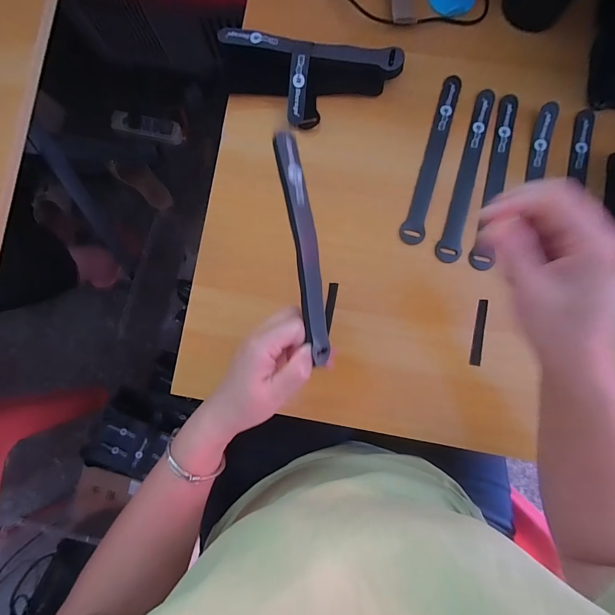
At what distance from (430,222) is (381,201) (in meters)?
0.06

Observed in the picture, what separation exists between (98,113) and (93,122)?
1.25 inches

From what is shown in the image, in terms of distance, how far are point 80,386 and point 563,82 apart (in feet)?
3.69

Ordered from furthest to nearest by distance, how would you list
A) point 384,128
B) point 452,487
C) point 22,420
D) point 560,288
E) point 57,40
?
1. point 57,40
2. point 22,420
3. point 384,128
4. point 452,487
5. point 560,288

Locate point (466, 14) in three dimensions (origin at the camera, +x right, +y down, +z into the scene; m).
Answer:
(0.199, -0.366, 0.415)

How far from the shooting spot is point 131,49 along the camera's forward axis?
0.87m

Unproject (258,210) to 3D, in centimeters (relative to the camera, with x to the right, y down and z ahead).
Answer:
(-5.8, -11.5, 39.4)

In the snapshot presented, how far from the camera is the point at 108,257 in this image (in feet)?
2.49

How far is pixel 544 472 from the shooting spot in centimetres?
27.7

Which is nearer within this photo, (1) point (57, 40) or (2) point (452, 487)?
(2) point (452, 487)

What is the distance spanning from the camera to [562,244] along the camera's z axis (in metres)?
0.19

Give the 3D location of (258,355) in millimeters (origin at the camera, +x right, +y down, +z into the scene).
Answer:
(-39, 38, 260)

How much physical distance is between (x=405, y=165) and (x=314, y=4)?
0.24 metres

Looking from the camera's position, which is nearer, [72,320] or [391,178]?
[391,178]

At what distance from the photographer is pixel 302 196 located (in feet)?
0.91

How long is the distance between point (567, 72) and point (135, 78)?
1012 mm

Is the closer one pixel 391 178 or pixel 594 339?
pixel 594 339

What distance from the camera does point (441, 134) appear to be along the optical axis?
1.264 ft

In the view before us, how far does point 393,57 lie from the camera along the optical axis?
0.36 meters

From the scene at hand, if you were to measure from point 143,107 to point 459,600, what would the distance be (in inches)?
47.79

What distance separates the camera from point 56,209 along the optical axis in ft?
3.01

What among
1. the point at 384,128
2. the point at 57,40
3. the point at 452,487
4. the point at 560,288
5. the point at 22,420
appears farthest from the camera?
the point at 57,40

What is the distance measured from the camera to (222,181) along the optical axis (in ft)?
1.27
